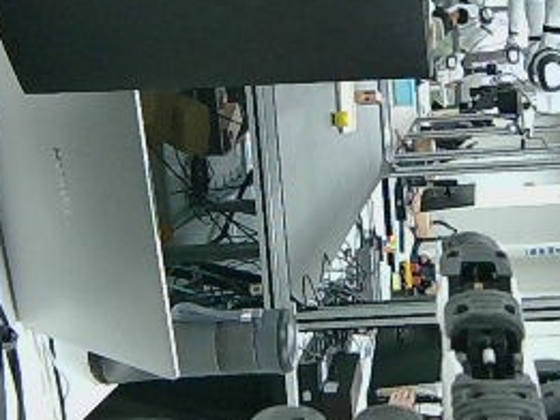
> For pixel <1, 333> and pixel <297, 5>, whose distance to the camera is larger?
Pixel <1, 333> is farther.
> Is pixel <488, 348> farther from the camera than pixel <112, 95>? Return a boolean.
False
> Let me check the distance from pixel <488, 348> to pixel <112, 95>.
It comes to 66.1 cm.
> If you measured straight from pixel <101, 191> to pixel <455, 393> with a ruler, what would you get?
Approximately 67.8 cm.
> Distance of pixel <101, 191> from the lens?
Maybe 84.6 cm.
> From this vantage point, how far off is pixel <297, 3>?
That's 68.7 cm.
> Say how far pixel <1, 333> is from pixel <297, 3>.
Straight line: 37.7 cm.
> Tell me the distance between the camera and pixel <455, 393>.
Roughly 19.5 cm from the viewpoint.
